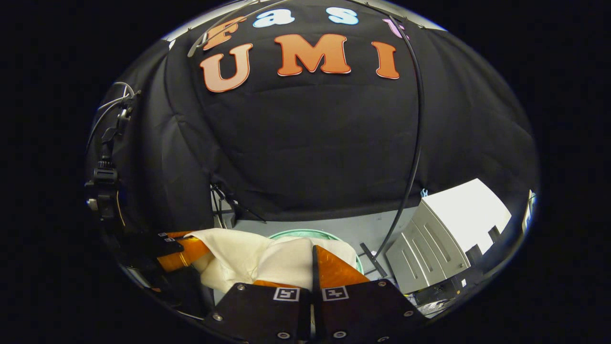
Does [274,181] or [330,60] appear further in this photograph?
[274,181]

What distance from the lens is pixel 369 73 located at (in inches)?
23.06

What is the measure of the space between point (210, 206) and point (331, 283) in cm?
110.6

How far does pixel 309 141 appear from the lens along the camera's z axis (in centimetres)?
81.3

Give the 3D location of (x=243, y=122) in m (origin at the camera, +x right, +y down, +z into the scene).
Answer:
(-0.338, -0.327, 0.723)

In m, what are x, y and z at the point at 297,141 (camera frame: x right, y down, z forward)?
(-0.052, -0.211, 0.811)

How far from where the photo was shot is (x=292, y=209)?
1123mm

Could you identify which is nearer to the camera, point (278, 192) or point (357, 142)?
point (357, 142)

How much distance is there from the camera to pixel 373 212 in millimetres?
1105

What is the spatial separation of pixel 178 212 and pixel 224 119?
675 millimetres

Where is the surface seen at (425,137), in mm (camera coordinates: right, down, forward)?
(827, -299, 791)

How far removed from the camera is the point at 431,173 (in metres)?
0.96

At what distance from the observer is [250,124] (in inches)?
29.03

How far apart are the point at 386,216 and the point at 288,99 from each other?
1.16 meters

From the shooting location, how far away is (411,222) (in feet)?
1.76

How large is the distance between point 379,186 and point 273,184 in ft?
2.43

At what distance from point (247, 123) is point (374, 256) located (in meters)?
1.16

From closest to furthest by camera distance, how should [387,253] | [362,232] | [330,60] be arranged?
[330,60] < [387,253] < [362,232]

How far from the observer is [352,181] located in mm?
975

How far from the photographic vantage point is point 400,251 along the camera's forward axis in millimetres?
600

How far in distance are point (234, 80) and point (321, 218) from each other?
1185mm

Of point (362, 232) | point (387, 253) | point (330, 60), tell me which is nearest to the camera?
point (330, 60)
